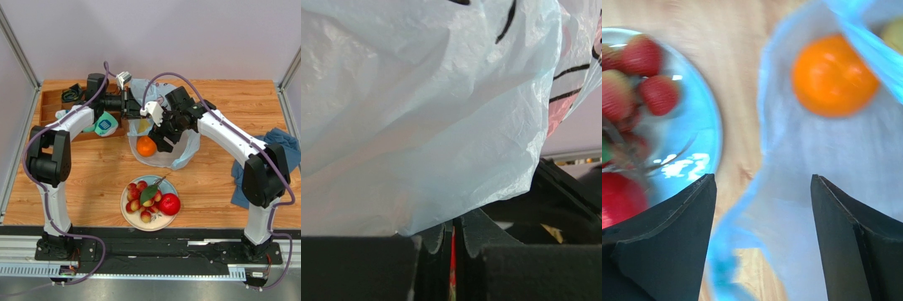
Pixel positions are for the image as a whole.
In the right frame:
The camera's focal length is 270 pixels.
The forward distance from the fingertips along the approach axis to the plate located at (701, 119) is 12 cm.
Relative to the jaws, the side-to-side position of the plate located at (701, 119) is 7 cm to the left.
